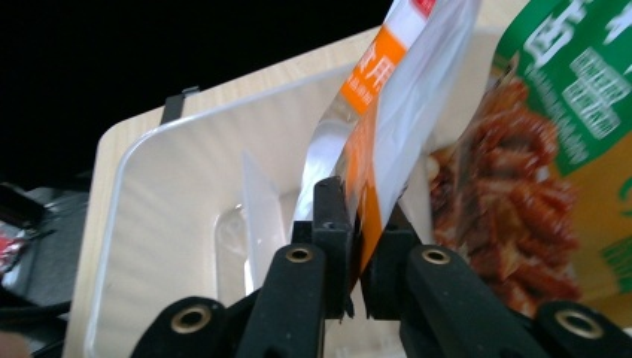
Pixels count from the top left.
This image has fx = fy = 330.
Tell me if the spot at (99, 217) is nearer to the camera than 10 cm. No
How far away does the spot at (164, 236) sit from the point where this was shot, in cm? 20 cm
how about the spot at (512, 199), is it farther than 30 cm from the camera No
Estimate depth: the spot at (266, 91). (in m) 0.19 m
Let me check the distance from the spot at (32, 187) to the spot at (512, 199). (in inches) 52 in
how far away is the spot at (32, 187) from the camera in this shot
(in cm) 102 cm
